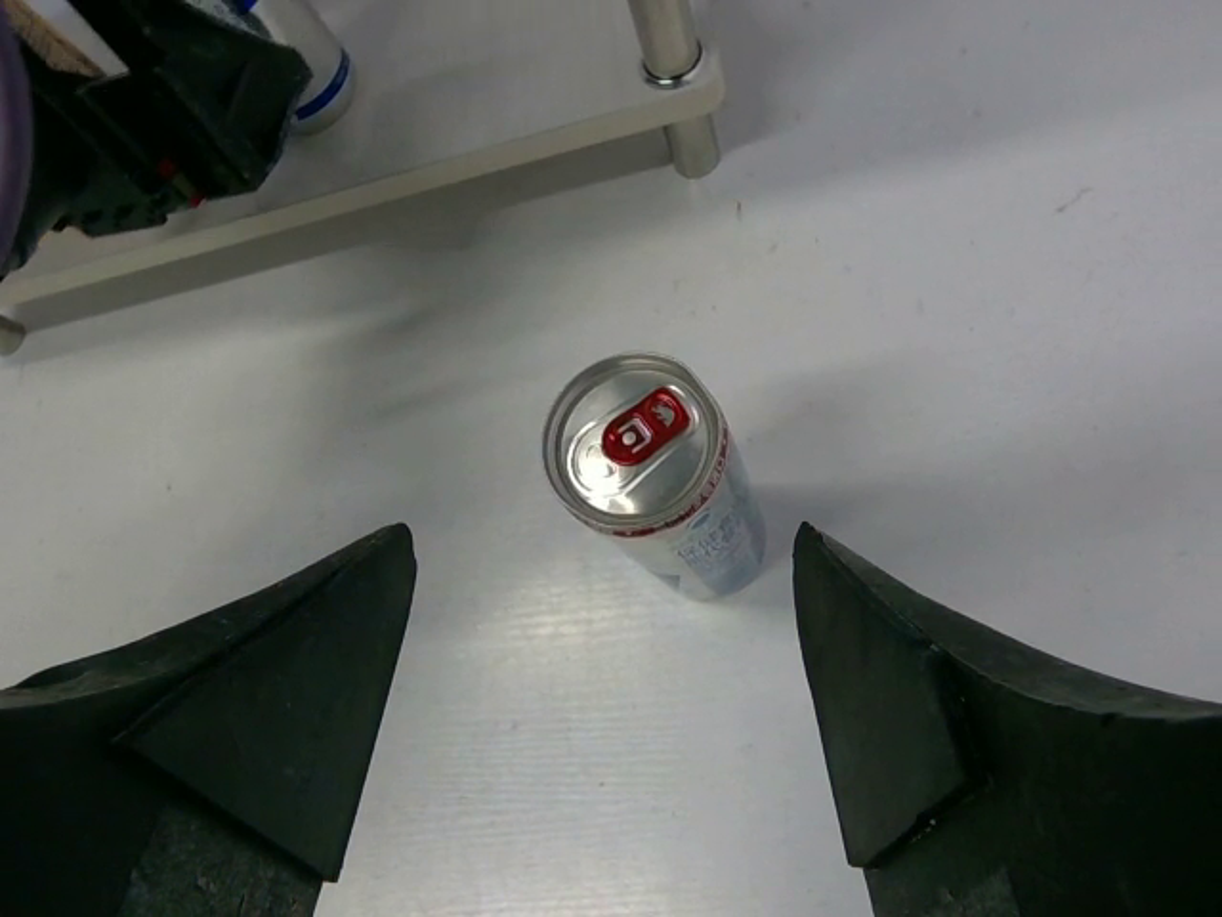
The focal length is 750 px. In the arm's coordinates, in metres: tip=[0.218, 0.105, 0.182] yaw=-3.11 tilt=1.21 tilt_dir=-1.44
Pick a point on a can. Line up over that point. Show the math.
Can: pixel (642, 463)
Where the gripper would land: (734, 631)
Offset right in the picture: about -0.004 m
Offset up in the picture: about 0.033 m
Picture right, in the arm's axes = (cos(yaw), sin(yaw)) = (cos(-3.11), sin(-3.11)) = (-1.000, -0.032)
Picture up, in the arm's axes = (-sin(yaw), cos(yaw)) = (0.032, -1.000)
Move = offset right * picture right + offset up * picture up = -0.004 * (-1.000, -0.032) + 0.033 * (0.032, -1.000) = (0.005, -0.033) m
Goal = tip + move = (0.218, 0.105) + (0.005, -0.033) = (0.223, 0.072) m
Length of the move = sqrt(0.005^2 + (-0.033)^2) = 0.033 m
Lined up already (within 0.02 m)? 0.033 >= 0.02, so no
